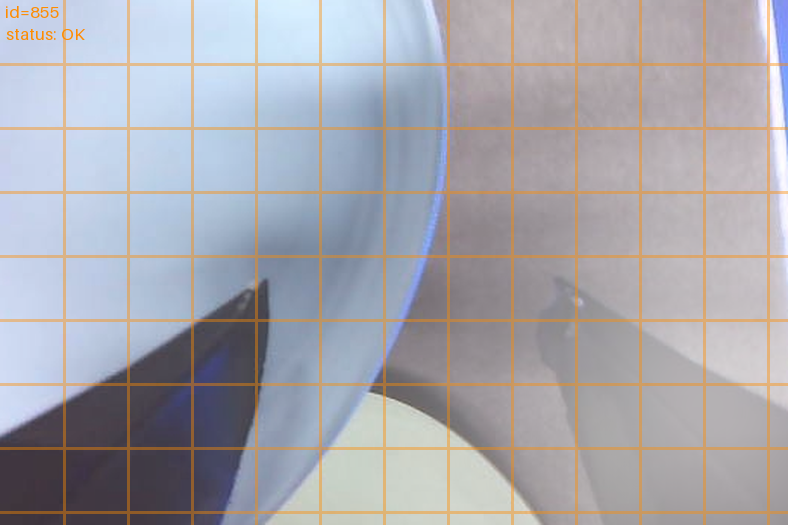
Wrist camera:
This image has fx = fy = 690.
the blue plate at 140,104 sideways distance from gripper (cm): left 8.6
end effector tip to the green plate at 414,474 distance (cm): 19.5
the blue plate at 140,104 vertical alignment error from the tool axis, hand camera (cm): up 1.3
